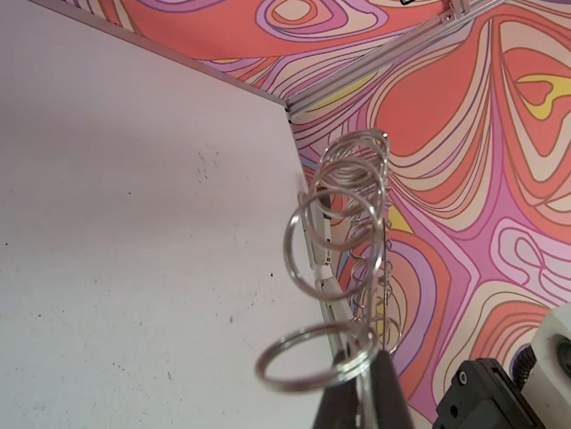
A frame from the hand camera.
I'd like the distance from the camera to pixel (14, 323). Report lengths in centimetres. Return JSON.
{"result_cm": 37.3}

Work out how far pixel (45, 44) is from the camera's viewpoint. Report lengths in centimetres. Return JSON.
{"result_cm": 46.5}

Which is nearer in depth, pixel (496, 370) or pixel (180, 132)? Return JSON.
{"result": "pixel (496, 370)"}

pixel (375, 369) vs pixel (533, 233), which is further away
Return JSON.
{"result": "pixel (533, 233)"}

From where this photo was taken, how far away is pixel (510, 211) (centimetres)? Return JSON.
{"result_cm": 68.0}

